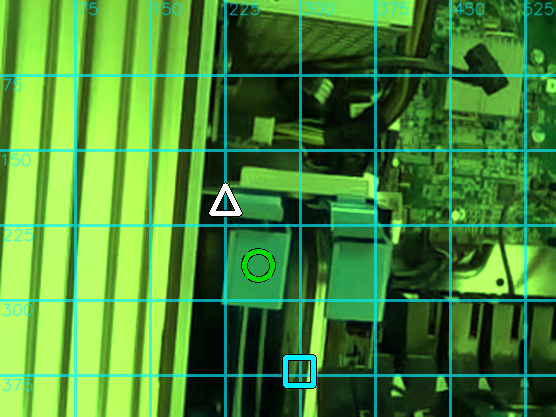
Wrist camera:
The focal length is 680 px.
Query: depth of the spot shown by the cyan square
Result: 25.0 cm
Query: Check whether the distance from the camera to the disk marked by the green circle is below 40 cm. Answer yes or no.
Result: yes
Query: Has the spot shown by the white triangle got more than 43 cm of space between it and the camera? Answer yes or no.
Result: no
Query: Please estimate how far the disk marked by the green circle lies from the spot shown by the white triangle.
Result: 2.5 cm
